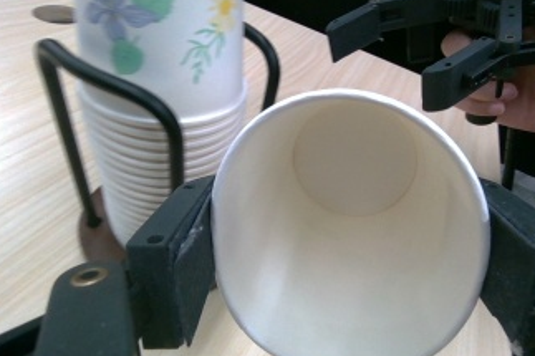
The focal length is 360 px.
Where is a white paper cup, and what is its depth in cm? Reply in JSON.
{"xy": [351, 217], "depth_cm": 12.7}
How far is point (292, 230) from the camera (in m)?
0.112
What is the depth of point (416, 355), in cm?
7.9
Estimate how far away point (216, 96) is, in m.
0.146
